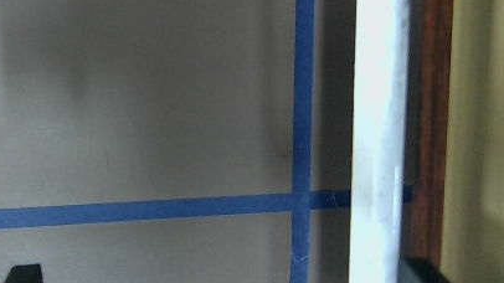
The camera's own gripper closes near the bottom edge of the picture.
I'd like to know the vertical offset, gripper frame, from my fingers' line to the white bent bar at <384, 140>. Answer in cm. 4.3 cm up.
L/R offset to the white bent bar at <384, 140> from the tips (cm)? 3.8 cm to the right.
What's the z-distance of the white bent bar at <384, 140> from the camera (cm)? 13.6 cm.
